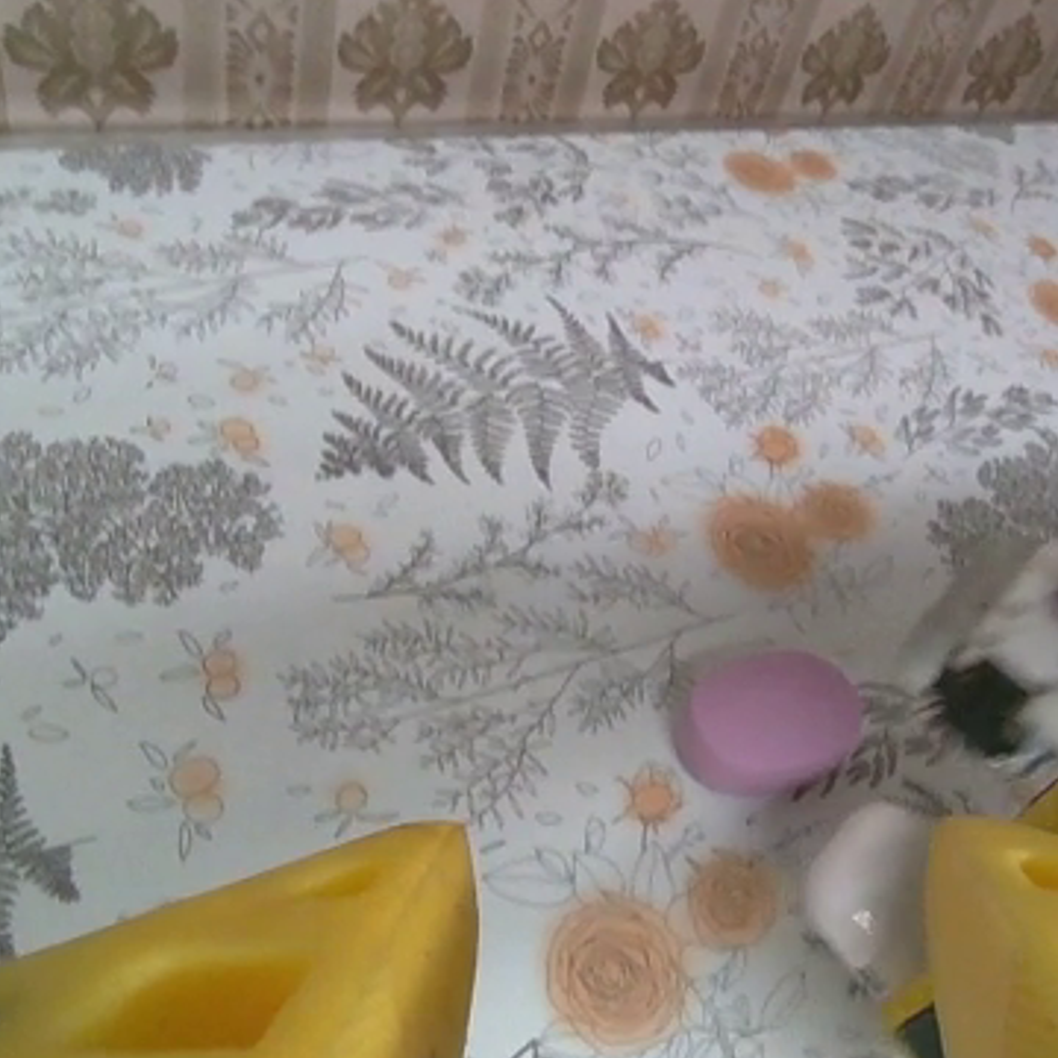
**Question:** Suppose a half-photo thumbnail must exclude the pod. Which half, left or right, should it show?
**Answer:** left

**Question:** Is the horizontal gap from the pod to the right edge bigger than half the image width?
**Answer:** no

**Question:** Which of the image's two halves, right or left, should you print if you want the case seen at (862, 877) out of the print?
**Answer:** left

